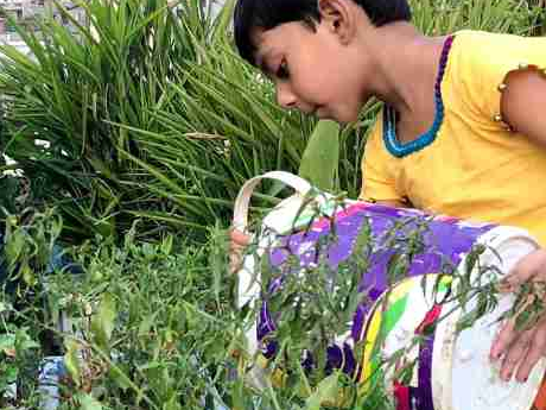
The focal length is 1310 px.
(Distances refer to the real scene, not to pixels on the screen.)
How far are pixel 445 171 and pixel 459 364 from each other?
15.4 inches

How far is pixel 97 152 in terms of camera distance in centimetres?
368

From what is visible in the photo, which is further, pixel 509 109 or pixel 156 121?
pixel 156 121

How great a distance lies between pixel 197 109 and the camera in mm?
3494

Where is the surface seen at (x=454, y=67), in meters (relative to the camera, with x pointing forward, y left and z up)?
(1.81, -0.24, 0.19)

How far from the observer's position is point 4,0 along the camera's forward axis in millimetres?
5431

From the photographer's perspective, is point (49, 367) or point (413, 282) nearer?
point (413, 282)

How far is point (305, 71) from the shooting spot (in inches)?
70.9

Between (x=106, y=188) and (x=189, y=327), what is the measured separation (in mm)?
1817

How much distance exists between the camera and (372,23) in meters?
1.83

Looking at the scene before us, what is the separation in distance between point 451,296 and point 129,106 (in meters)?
2.34

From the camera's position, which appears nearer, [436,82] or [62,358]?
[436,82]

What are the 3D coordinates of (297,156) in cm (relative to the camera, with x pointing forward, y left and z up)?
(336, -6, 12)

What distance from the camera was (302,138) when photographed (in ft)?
11.1

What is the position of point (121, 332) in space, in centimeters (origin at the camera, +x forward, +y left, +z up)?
(178, 21, -17)

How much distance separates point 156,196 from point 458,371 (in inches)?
81.4

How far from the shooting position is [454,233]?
159 centimetres

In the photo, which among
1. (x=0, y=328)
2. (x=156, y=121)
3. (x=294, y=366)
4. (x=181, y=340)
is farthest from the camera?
(x=156, y=121)

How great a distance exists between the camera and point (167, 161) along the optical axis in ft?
11.3

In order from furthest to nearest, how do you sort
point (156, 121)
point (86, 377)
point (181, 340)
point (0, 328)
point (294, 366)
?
point (156, 121)
point (0, 328)
point (86, 377)
point (181, 340)
point (294, 366)

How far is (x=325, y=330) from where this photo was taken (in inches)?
53.2

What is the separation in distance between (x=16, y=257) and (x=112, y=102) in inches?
66.1

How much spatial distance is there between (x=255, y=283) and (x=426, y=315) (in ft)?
0.68
